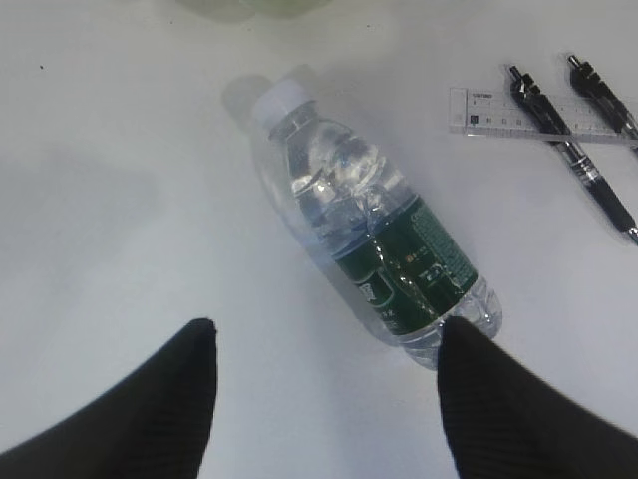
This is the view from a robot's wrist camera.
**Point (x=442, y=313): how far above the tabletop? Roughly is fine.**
6 centimetres

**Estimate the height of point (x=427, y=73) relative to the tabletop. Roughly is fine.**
0 centimetres

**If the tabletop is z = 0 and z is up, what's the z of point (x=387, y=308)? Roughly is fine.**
4 centimetres

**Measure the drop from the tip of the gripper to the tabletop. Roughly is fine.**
18 centimetres

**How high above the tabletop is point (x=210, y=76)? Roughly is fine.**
0 centimetres

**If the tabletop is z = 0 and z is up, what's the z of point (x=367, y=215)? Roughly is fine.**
5 centimetres

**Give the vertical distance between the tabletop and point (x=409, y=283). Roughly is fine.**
6 centimetres

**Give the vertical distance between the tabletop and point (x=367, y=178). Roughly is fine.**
5 centimetres

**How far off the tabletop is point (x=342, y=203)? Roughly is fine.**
5 centimetres

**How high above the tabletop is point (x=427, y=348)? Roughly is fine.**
5 centimetres

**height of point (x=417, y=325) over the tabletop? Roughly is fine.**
5 centimetres

